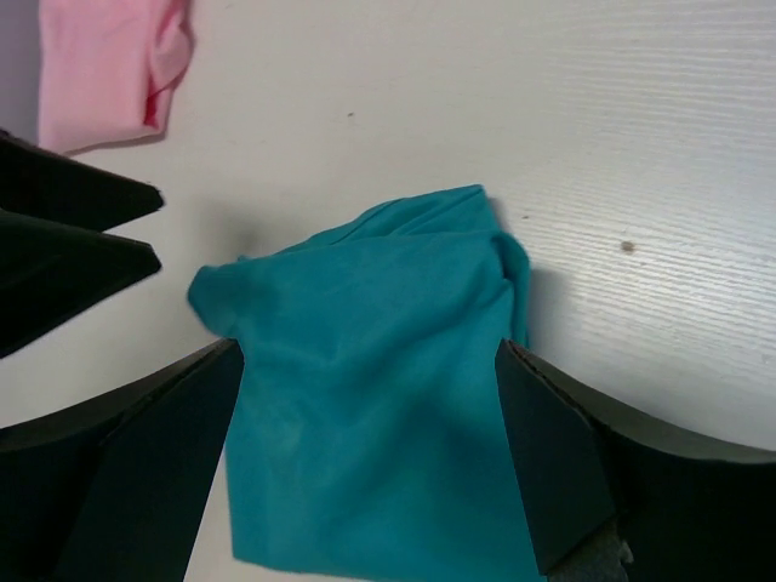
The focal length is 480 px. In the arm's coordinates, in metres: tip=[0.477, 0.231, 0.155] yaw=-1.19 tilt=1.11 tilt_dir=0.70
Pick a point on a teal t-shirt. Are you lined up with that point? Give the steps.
Teal t-shirt: pixel (376, 388)
Spot straight below the gripper: (474, 355)
Gap right in the picture ≈ -0.050 m
Gap up in the picture ≈ -0.017 m
Picture right, in the arm's axes = (cos(yaw), sin(yaw)) = (cos(-1.19), sin(-1.19)) = (0.372, -0.928)
Picture up, in the arm's axes = (-sin(yaw), cos(yaw)) = (0.928, 0.372)
Move = gap right × picture right + gap up × picture up = -0.050 × (0.372, -0.928) + (-0.017) × (0.928, 0.372) = (-0.034, 0.040) m
Goal = tip + move = (0.477, 0.231) + (-0.034, 0.040) = (0.443, 0.271) m
Distance to move = √((-0.034)² + 0.040²) = 0.052 m
Lined up (within 0.02 m)? 0.052 ≥ 0.02, so no
